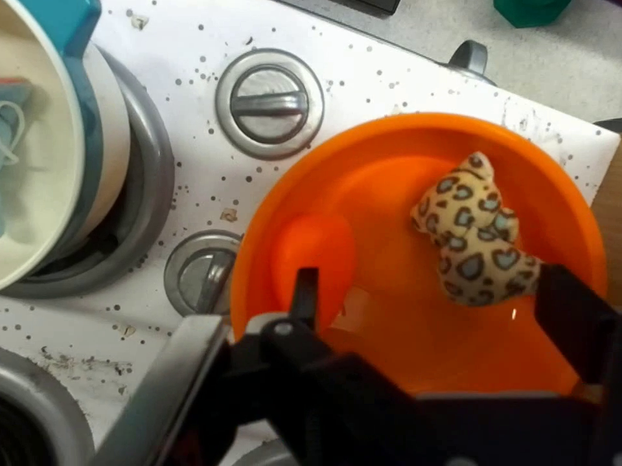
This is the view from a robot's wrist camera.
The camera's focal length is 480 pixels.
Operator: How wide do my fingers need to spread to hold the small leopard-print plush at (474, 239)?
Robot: About 3.8 centimeters
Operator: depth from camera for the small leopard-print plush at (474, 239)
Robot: About 20.5 centimeters
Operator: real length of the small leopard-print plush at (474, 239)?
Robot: About 6.1 centimeters
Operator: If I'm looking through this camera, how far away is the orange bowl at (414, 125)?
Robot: About 19.4 centimeters
